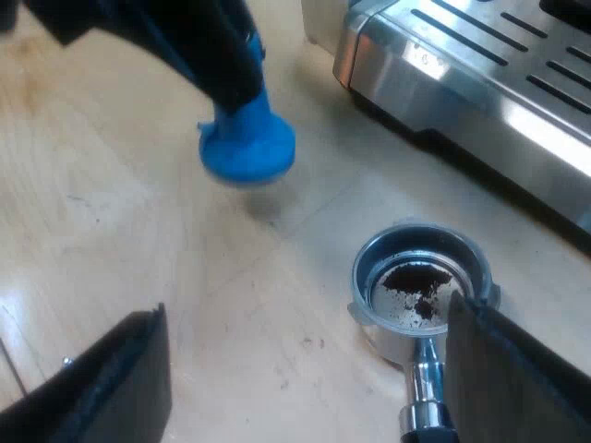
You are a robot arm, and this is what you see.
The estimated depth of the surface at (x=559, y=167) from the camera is 10 in.
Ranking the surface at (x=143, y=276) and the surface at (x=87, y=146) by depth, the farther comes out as the surface at (x=87, y=146).
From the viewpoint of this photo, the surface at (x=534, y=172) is 11 in away.
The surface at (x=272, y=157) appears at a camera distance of 11 in.
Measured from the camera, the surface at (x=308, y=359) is 11 in away.
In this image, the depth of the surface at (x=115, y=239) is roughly 13 in.
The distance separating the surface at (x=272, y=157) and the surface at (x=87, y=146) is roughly 6 in.
